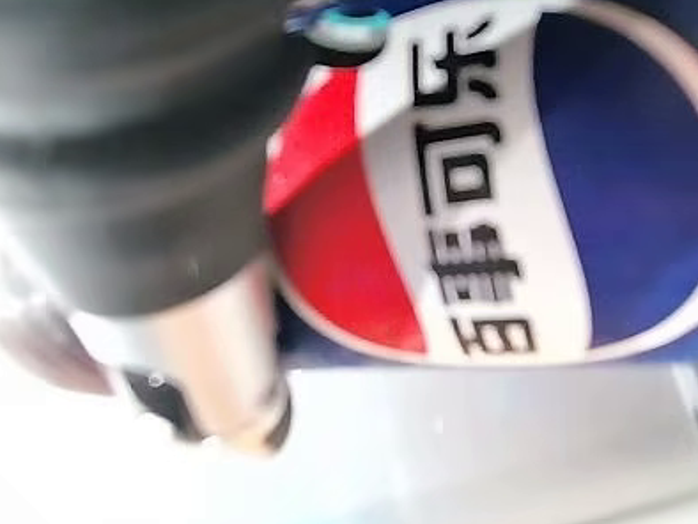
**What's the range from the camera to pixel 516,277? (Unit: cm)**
Estimated at 8.8 centimeters.

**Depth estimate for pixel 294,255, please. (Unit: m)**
0.098 meters or so.

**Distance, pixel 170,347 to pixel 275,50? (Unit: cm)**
Straight line: 4.8 centimeters.

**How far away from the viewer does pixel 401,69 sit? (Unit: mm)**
Roughly 92 millimeters from the viewpoint.

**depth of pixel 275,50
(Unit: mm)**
Close to 66 millimeters.

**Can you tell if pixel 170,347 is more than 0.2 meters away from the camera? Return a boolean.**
False

